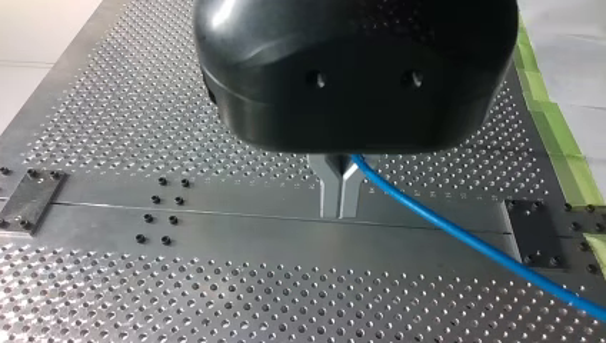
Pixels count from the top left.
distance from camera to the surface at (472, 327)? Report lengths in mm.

457 mm.

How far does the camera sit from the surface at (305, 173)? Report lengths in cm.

59.2 cm.

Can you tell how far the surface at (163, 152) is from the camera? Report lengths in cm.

61.1 cm.

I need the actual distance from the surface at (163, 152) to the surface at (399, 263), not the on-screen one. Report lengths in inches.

14.0 in.

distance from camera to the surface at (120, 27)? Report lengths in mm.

817 mm.

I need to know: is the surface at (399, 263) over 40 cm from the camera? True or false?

True.

